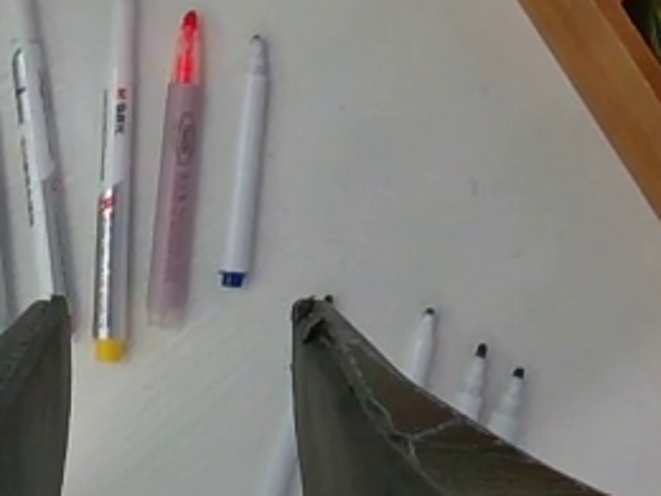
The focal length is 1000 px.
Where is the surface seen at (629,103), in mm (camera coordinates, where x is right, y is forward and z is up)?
(89, 314, 44)

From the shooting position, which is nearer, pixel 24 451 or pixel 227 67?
pixel 24 451

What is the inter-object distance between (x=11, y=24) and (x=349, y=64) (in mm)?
116

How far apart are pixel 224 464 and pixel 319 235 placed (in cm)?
8.2

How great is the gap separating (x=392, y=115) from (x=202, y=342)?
9.9cm

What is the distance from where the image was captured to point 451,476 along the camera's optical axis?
3.36 inches

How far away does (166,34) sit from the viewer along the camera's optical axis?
1.080 ft

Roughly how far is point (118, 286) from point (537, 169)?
14.5 cm

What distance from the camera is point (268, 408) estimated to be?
332 millimetres

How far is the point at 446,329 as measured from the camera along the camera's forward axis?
1.110 ft

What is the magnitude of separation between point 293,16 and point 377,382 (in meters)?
0.241

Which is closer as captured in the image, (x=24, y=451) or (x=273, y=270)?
(x=24, y=451)

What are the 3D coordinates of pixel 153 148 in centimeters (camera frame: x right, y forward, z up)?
(-5.9, 32.8, 3.3)

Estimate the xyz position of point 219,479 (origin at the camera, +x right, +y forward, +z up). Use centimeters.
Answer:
(-3.7, 33.1, -7.6)

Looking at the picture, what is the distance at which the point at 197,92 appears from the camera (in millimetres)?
327

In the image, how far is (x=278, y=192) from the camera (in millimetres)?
333

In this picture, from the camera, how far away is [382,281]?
0.336 meters

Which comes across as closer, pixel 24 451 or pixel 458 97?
pixel 24 451

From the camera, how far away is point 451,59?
1.114 ft

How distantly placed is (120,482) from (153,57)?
0.143 m

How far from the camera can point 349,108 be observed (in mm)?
336
